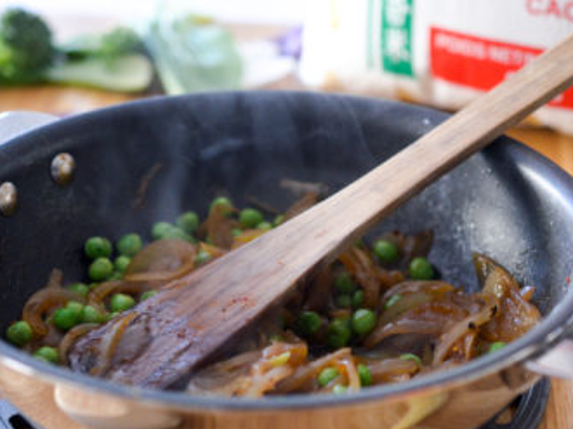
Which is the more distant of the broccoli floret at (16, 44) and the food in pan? broccoli floret
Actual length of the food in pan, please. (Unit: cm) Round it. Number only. 21
